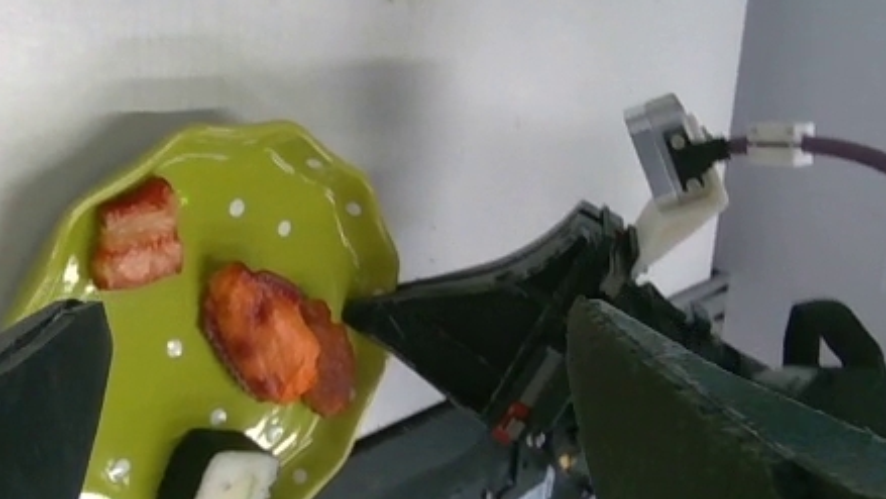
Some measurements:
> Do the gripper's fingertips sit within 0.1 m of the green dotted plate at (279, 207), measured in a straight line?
No
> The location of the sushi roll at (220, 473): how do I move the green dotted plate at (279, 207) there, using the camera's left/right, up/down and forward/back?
0.022 m left, 0.107 m down, 0.020 m back
